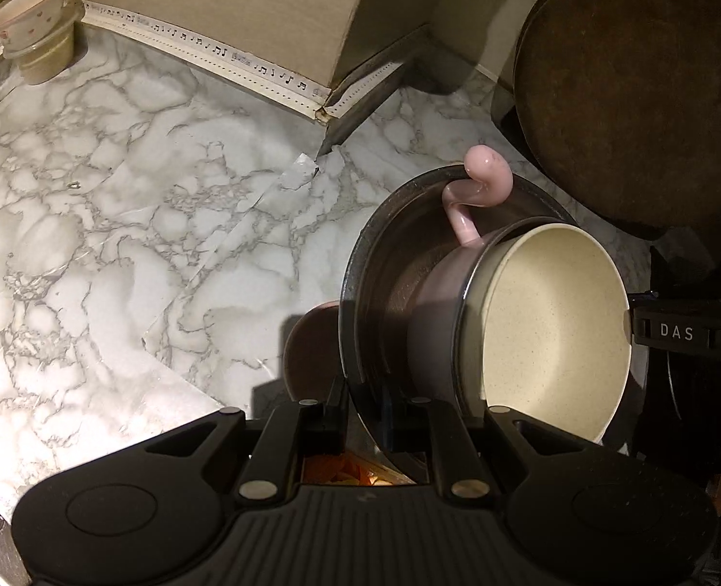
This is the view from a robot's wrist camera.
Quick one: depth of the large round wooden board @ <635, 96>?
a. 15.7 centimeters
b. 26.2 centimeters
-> b.
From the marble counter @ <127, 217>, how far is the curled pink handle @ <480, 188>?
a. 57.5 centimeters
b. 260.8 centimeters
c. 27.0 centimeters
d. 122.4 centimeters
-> c.
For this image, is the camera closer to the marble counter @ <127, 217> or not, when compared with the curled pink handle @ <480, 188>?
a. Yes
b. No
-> b.
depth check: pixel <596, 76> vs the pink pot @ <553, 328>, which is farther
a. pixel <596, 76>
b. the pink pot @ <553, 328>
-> a.
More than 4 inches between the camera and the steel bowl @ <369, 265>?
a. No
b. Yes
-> b.
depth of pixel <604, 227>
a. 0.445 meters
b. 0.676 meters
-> a.
